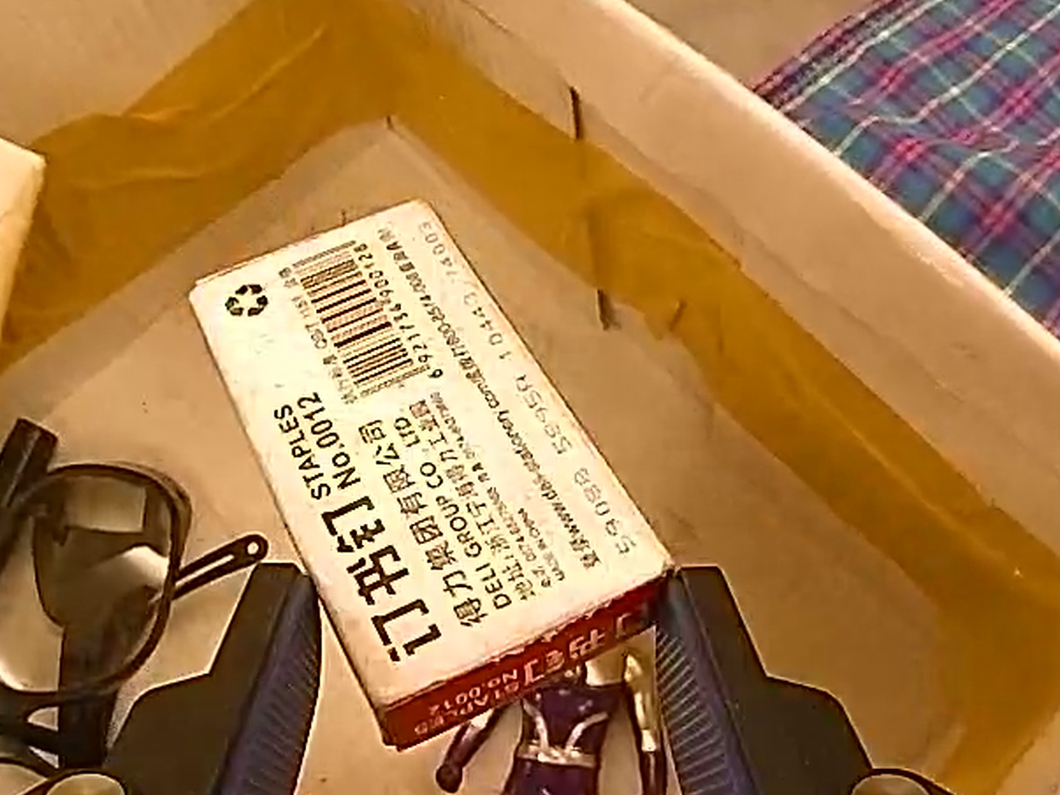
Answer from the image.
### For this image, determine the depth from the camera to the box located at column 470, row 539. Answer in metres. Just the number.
0.118

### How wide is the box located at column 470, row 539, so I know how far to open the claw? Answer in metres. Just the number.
0.035

